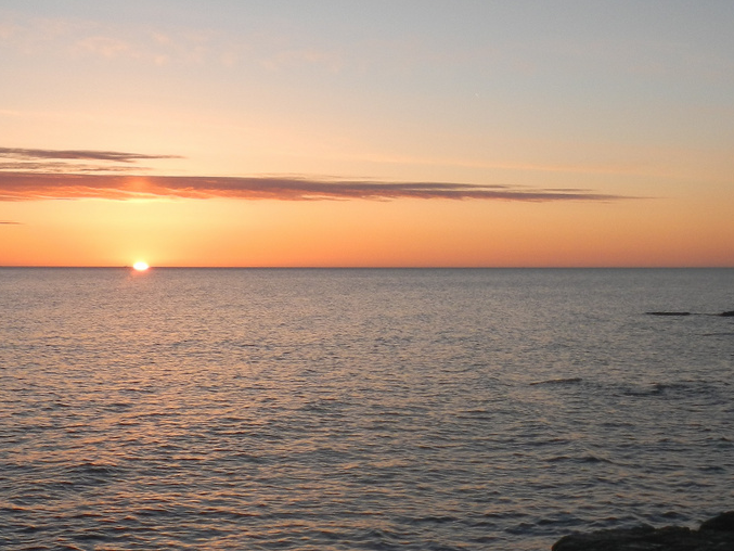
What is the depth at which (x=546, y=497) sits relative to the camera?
31.4 meters

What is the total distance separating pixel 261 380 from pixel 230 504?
38.5 meters

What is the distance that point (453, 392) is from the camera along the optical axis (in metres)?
60.7

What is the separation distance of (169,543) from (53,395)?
37.3 m

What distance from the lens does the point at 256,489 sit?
35376 mm

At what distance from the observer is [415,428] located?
154ft

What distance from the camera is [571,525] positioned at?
27541mm

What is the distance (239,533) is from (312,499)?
13.9 ft

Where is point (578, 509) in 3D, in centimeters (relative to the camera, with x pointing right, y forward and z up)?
(698, 2947, -776)

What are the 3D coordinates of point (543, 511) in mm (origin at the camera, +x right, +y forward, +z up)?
(5805, 29539, -7814)

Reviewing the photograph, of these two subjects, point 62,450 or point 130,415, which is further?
point 130,415

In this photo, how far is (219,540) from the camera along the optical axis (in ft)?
94.5

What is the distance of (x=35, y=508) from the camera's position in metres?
33.3

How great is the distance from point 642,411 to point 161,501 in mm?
27179

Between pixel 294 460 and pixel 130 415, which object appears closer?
pixel 294 460

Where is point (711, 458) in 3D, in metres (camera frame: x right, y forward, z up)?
(14.39, 36.50, -7.60)

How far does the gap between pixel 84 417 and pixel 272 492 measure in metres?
23.1

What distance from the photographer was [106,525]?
102 feet

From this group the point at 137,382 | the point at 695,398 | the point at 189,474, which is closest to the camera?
the point at 189,474

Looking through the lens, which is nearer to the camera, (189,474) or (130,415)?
(189,474)

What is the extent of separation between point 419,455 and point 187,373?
40.9 meters

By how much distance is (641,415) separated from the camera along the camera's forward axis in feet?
157

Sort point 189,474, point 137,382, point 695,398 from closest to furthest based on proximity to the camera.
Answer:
point 189,474 → point 695,398 → point 137,382
